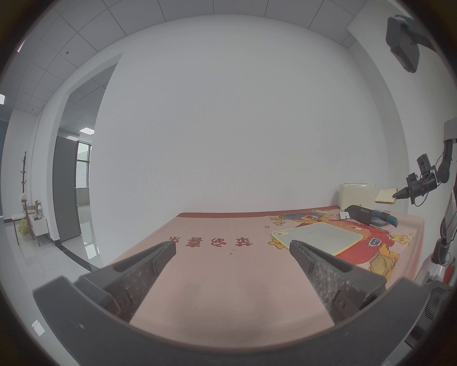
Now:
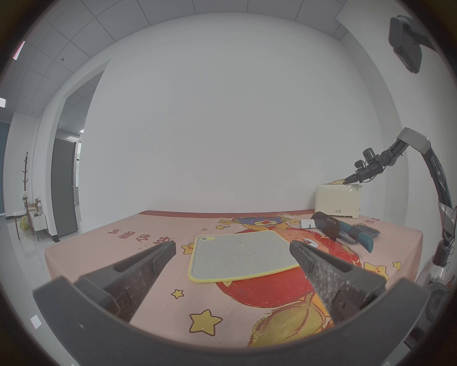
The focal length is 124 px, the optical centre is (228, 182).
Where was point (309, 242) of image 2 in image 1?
[354, 228]
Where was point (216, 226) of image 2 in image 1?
[274, 223]
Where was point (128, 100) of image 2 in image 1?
[153, 95]
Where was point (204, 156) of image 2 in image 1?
[245, 157]
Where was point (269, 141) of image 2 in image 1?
[301, 145]
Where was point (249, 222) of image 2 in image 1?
[295, 218]
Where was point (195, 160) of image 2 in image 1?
[236, 160]
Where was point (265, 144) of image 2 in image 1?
[298, 148]
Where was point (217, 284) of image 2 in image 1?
hidden
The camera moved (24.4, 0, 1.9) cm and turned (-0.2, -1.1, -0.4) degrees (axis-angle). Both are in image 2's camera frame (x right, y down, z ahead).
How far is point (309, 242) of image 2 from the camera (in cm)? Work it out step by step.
Same point in image 1: (354, 228)
Lens distortion: too large to triangulate
Estimated depth ≈ 28.8 cm
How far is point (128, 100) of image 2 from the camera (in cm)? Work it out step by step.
Same point in image 1: (153, 95)
Lens distortion: too large to triangulate
Estimated depth ≈ 65.8 cm
